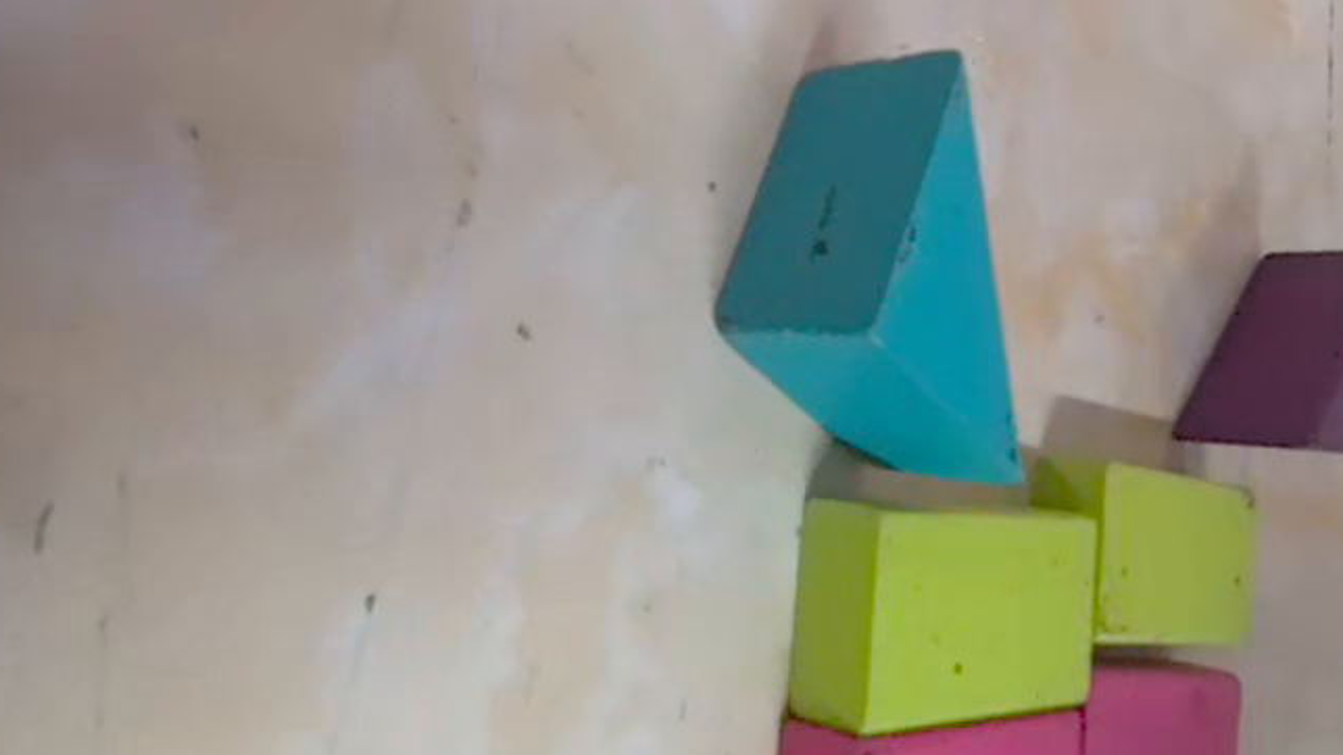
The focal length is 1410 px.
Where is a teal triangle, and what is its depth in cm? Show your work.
Location: (868, 268)
Edges: (715, 303), (992, 265)
Size in the image = √((992 − 715)² + (303 − 265)²) = 280 px
Real size ≈ 3.8 cm
Depth = focal length × real size / size in the image = 1410 × 3.8 / 280 = 19.1 cm
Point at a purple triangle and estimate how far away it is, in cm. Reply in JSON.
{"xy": [1296, 361], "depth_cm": 29.1}
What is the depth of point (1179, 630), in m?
0.263
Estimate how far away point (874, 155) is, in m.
0.190
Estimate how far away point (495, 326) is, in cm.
16.9
